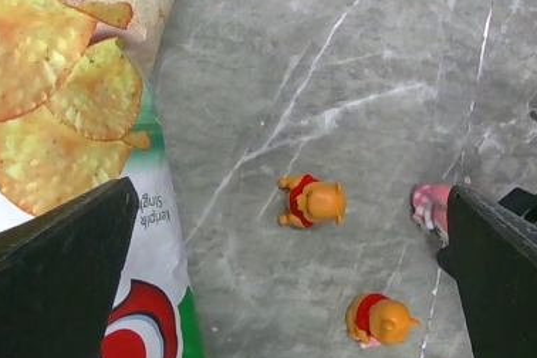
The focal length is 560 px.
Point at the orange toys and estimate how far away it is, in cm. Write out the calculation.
Location: (380, 320)
Edges: (382, 294), (382, 344)
Size in pixels = 344 − 294 = 50 px
Real size ≈ 2.8 cm
Depth = focal length × real size ÷ size in pixels = 560 × 2.8 ÷ 50 = 31.4 cm
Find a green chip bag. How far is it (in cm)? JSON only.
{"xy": [14, 125], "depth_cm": 21.3}
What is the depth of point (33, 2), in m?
0.22
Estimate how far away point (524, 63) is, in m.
0.45
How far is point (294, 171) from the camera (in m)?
0.36
